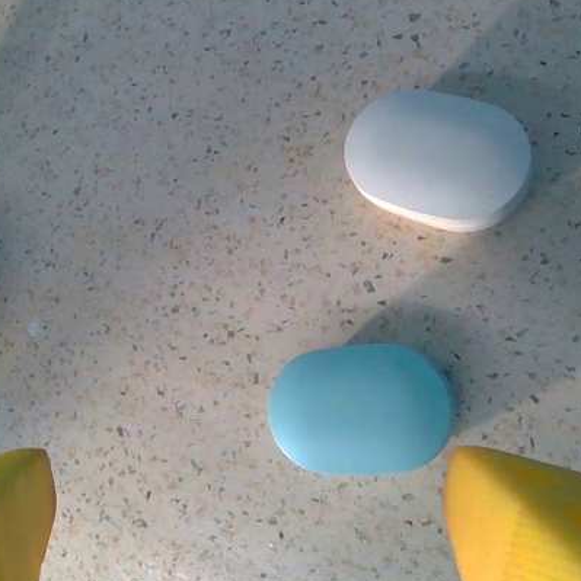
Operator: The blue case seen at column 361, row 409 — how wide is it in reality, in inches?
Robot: about 1.6 inches
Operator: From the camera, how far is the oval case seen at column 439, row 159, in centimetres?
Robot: about 17.9 centimetres
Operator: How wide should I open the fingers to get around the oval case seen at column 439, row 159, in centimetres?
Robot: about 5.9 centimetres
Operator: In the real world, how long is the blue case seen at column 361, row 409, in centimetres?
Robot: about 5.9 centimetres
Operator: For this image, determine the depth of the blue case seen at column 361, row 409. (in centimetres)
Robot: about 17.7 centimetres
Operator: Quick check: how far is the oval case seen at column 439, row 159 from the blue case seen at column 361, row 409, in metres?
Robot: about 0.082 metres
